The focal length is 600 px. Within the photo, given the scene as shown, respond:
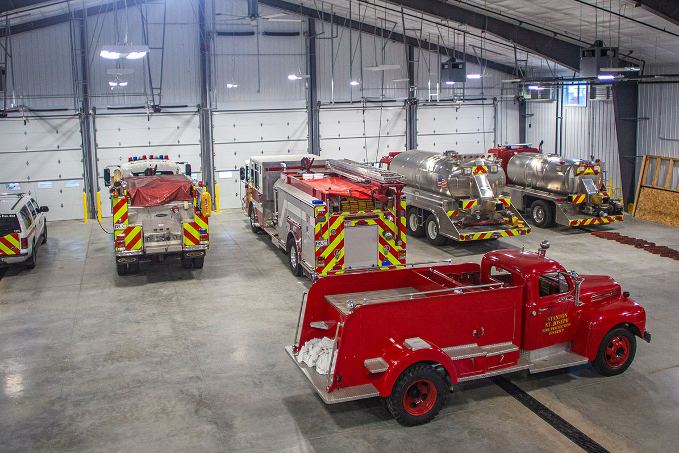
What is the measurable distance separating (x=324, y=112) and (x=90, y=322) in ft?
47.4

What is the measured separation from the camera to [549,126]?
83.0 ft

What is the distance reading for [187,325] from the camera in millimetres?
10624

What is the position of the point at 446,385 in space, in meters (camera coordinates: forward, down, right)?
(7.40, 1.88, 1.28)

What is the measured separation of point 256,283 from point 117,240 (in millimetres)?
3190

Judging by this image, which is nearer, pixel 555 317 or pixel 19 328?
pixel 555 317

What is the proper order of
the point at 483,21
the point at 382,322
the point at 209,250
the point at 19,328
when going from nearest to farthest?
the point at 382,322, the point at 19,328, the point at 209,250, the point at 483,21

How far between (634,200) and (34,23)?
21.2 m

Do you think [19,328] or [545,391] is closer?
[545,391]

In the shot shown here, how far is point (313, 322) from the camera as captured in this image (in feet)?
26.5

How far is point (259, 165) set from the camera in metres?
16.4

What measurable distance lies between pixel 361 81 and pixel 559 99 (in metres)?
7.91

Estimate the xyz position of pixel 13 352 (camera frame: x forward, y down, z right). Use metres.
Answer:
(9.51, 1.97, -5.16)

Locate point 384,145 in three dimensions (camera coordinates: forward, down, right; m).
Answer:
(24.61, -3.40, 1.85)

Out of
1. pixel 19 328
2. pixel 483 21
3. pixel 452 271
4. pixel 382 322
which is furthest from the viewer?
pixel 483 21

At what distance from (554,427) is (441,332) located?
164 centimetres

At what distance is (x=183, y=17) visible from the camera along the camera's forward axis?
2081cm

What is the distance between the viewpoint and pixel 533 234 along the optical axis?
59.3 ft

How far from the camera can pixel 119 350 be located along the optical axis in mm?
9546

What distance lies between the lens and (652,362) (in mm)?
9057

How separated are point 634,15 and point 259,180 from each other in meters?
10.8

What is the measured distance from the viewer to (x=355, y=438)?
706 cm

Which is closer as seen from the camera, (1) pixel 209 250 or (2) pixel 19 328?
(2) pixel 19 328
